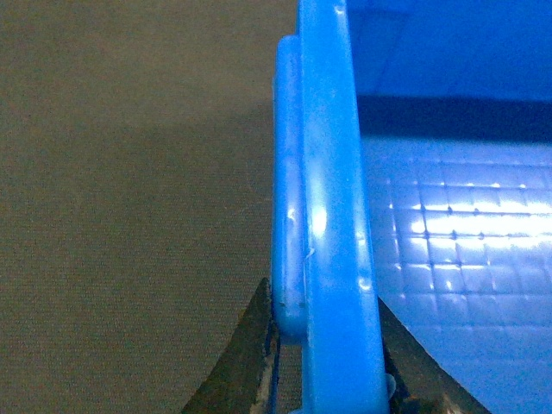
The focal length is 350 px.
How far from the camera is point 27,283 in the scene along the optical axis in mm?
234

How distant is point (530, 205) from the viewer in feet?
0.89

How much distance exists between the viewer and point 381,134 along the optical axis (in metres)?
0.29

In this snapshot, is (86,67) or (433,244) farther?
(86,67)

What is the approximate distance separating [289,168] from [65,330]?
0.21 metres

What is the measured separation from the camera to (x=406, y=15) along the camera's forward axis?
224 mm

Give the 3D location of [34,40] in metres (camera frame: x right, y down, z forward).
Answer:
(-0.237, -0.166, 0.331)

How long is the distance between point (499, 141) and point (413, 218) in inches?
4.42

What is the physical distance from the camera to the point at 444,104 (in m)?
0.30

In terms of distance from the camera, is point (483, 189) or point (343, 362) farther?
point (483, 189)

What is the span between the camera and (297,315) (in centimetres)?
7.3

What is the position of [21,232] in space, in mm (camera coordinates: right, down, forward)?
(-188, 13, 248)

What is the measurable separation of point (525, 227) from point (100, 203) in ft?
1.05

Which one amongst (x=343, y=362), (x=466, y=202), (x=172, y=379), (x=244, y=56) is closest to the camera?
(x=343, y=362)

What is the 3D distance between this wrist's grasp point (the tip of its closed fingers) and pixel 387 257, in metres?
0.16

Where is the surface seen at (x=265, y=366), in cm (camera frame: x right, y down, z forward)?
(-0.4, 3.0, 6.9)

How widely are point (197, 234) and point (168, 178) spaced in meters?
0.05

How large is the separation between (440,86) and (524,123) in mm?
84

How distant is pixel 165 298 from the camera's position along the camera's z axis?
0.767 ft

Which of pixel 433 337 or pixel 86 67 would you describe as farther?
pixel 86 67

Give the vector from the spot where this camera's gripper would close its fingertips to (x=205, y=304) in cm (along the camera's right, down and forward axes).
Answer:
(-6.1, 3.8, 13.3)

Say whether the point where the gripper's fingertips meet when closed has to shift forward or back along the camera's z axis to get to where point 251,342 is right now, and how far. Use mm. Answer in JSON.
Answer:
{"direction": "back", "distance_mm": 27}

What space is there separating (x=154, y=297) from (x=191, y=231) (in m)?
0.05

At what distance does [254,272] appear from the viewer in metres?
0.24

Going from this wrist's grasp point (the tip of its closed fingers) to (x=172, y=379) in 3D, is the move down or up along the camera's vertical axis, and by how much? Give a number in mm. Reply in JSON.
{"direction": "down", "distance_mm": 79}

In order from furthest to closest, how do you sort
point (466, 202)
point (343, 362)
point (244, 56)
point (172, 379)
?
point (244, 56) → point (466, 202) → point (172, 379) → point (343, 362)

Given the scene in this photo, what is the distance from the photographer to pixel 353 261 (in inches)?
2.92
